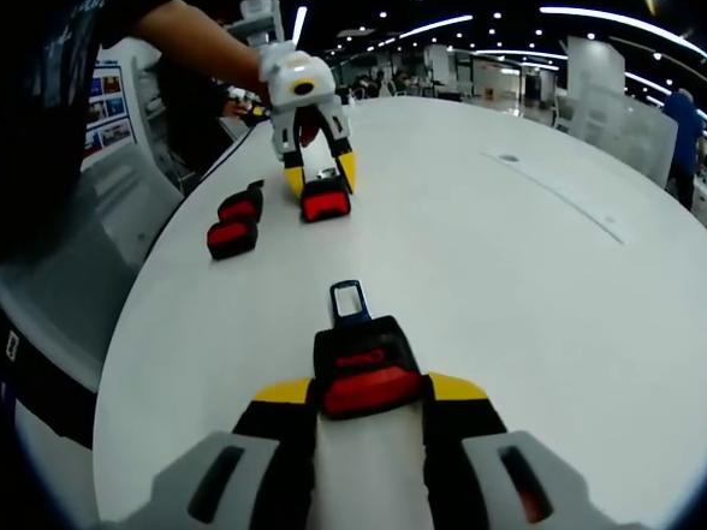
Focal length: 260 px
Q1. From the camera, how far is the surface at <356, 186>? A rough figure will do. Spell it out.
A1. thirty-two centimetres

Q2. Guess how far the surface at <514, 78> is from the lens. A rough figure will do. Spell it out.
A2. three hundred seventy-seven centimetres

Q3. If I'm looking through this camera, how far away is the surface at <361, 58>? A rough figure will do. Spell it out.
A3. four hundred eighty-five centimetres

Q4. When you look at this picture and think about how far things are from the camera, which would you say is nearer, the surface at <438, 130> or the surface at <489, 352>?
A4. the surface at <489, 352>

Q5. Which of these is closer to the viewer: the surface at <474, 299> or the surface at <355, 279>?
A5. the surface at <474, 299>

